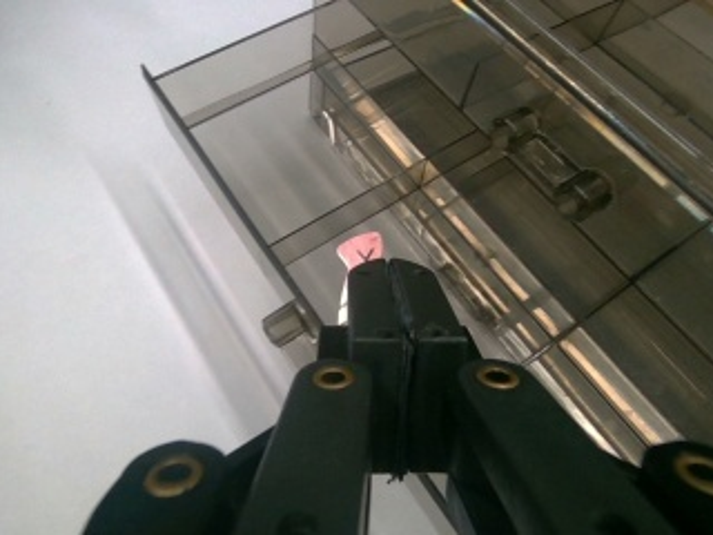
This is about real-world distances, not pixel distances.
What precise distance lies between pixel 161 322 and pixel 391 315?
12.9 cm

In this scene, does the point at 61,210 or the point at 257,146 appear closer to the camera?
the point at 61,210

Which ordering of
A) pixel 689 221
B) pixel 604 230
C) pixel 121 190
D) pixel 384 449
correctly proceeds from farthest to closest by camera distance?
pixel 121 190
pixel 604 230
pixel 689 221
pixel 384 449

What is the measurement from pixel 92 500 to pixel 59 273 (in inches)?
3.44

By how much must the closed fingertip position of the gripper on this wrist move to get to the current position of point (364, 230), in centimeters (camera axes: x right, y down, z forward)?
(-0.3, -2.3, 10.0)

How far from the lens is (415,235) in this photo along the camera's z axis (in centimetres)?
20.8

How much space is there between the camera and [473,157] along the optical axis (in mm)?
157

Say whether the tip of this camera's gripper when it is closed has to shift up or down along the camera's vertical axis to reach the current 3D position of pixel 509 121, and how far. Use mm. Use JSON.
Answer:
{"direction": "up", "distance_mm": 45}

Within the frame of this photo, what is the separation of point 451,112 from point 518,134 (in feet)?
0.11

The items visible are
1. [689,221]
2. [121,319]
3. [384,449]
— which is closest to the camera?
[384,449]

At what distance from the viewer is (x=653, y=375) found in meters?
0.14

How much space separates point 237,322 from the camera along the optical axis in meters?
0.19

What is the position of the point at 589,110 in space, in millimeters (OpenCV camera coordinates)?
(55, -37, 115)

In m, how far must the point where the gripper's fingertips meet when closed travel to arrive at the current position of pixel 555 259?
0.07

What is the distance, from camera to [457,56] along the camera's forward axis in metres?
0.14

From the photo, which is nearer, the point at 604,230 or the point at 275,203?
the point at 604,230

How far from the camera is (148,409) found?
169mm

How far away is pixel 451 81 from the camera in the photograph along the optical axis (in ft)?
0.49

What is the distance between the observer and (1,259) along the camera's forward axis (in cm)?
18.9

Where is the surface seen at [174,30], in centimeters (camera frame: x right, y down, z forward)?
(-10.0, -13.1, 26.3)

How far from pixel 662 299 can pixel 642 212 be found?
0.95 inches

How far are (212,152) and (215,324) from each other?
0.283ft

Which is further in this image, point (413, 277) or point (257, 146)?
point (257, 146)

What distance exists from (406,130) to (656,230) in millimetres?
93

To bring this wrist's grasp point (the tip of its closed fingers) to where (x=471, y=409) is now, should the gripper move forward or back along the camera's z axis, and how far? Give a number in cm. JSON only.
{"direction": "back", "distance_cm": 4.6}

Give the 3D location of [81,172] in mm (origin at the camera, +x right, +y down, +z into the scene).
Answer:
(-123, -42, 212)

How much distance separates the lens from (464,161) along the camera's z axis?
16.1 cm
